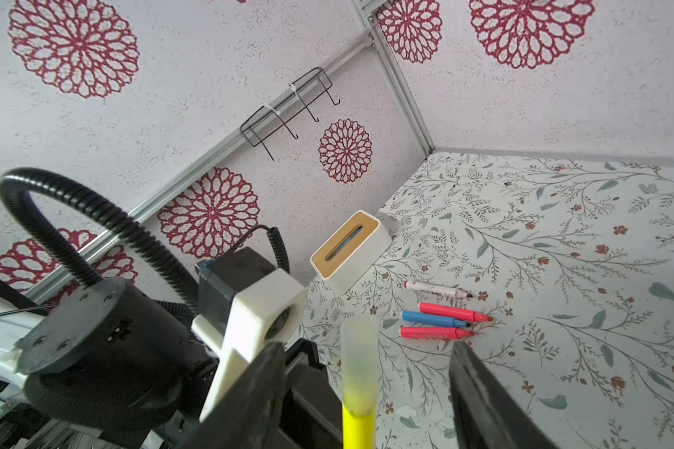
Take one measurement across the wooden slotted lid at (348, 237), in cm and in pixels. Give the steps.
Actual size ≈ 17.0 cm
Opposite edges: (317, 269), (370, 216)
Size in the image = √((370 − 317)² + (269 − 216)²) = 75 px
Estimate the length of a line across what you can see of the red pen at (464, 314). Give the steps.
Actual size ≈ 11.7 cm
Opposite edges: (417, 306), (491, 320)
Size in the image = √((491 − 417)² + (320 − 306)²) = 75 px
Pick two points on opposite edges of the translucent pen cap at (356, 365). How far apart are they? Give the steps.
Actual size ≈ 1.5 cm
Opposite edges: (341, 366), (377, 365)
Size in the image = √((377 − 341)² + (366 − 365)²) = 36 px
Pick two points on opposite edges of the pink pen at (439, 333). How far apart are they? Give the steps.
Actual size ≈ 11.5 cm
Opposite edges: (400, 333), (473, 334)
Size in the image = √((473 − 400)² + (334 − 333)²) = 73 px
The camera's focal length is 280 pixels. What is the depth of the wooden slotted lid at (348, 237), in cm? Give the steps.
Distance from the camera = focal length × actual size ÷ size in the image = 280 × 17.0 ÷ 75 = 63.5 cm
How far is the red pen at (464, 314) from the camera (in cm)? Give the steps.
Distance from the camera = focal length × actual size ÷ size in the image = 280 × 11.7 ÷ 75 = 43.7 cm
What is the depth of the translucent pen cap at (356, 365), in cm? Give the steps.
Distance from the camera = focal length × actual size ÷ size in the image = 280 × 1.5 ÷ 36 = 11.7 cm
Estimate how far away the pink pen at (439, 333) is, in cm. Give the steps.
Distance from the camera = focal length × actual size ÷ size in the image = 280 × 11.5 ÷ 73 = 44.1 cm
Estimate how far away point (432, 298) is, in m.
0.488
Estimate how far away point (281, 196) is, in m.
0.722
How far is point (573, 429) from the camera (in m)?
0.285
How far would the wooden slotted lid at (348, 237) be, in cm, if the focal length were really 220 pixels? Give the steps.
Distance from the camera = focal length × actual size ÷ size in the image = 220 × 17.0 ÷ 75 = 49.9 cm
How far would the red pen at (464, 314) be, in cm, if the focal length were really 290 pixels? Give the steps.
Distance from the camera = focal length × actual size ÷ size in the image = 290 × 11.7 ÷ 75 = 45.2 cm
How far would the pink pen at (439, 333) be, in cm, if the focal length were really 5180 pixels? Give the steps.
Distance from the camera = focal length × actual size ÷ size in the image = 5180 × 11.5 ÷ 73 = 816.0 cm
